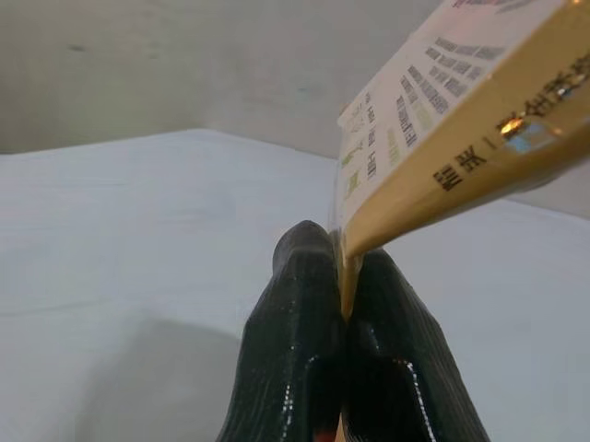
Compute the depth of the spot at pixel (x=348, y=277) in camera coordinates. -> Approximately 0.066 meters.
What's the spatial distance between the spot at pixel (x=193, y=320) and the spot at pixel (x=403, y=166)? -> Approximately 0.203 meters.
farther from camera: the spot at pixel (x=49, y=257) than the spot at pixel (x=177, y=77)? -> Nope.
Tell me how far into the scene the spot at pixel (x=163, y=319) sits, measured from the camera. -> Approximately 0.233 meters.
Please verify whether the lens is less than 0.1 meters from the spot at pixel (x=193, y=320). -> Nope.
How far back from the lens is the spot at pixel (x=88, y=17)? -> Approximately 0.852 meters.
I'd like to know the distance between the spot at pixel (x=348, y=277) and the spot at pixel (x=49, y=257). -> Approximately 0.294 meters.
